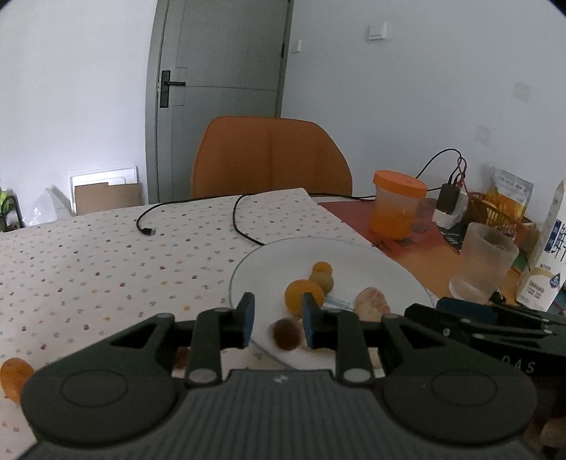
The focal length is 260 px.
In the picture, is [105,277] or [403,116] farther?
[403,116]

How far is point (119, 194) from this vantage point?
1350mm

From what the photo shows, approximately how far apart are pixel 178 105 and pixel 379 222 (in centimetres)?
140.8

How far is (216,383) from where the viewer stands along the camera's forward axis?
56 mm

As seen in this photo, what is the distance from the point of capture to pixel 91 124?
1144 millimetres

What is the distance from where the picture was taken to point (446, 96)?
0.65 m

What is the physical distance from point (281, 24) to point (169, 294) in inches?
71.78

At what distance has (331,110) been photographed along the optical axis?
1.20 m

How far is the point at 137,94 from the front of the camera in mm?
1204

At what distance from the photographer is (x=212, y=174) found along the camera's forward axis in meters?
0.62

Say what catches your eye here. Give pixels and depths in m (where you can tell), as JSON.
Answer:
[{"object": "white plate", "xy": [371, 261], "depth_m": 0.314}, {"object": "orange chair", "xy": [270, 156], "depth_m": 0.744}, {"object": "small brown fruit", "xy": [285, 333]}, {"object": "black cable", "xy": [236, 228]}, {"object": "milk carton", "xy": [546, 247]}, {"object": "small orange fruit", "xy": [322, 266], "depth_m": 0.302}]

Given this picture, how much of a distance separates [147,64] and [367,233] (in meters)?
1.52

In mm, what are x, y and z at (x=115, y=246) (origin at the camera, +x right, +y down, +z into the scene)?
(-240, 13, 326)

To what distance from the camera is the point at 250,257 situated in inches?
10.92

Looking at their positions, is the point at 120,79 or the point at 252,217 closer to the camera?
the point at 252,217

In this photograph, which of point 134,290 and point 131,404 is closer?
point 131,404

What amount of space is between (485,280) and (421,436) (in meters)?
0.33

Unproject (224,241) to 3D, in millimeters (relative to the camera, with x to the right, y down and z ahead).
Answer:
(-83, 6, 373)
